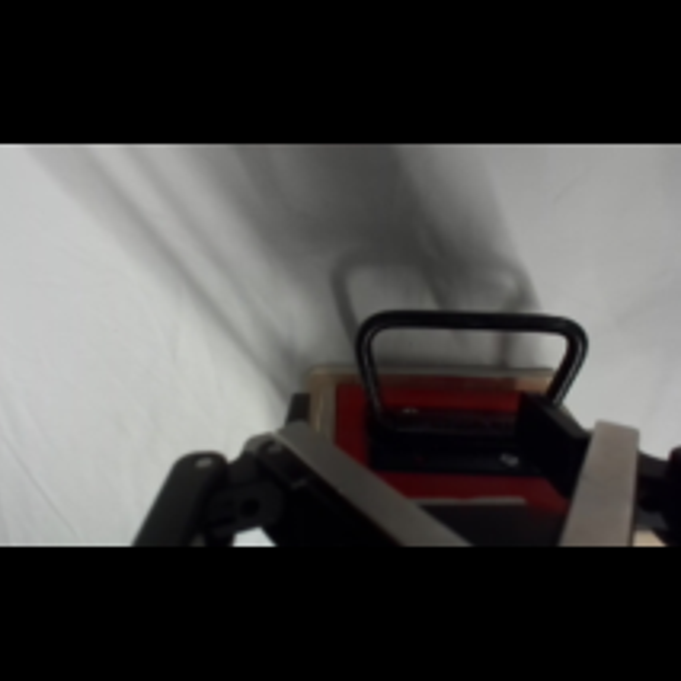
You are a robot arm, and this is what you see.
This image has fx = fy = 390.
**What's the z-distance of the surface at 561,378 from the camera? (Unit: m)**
0.181 m

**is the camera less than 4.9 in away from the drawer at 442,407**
no

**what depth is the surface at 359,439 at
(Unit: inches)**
7.6 in

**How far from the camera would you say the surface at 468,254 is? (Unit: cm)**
20.1 cm

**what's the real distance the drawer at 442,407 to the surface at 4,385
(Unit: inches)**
10.5 in

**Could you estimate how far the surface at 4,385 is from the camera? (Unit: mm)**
238 mm

